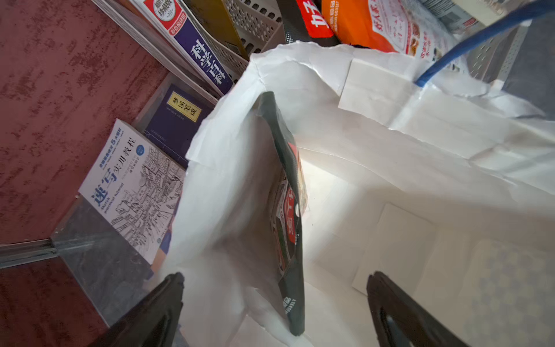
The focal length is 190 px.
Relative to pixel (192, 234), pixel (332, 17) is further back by 0.051 m.
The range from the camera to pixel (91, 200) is 0.449 m.
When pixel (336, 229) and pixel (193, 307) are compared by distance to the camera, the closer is pixel (193, 307).
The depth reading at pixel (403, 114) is 0.124 m.
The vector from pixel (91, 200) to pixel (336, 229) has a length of 0.544 m.
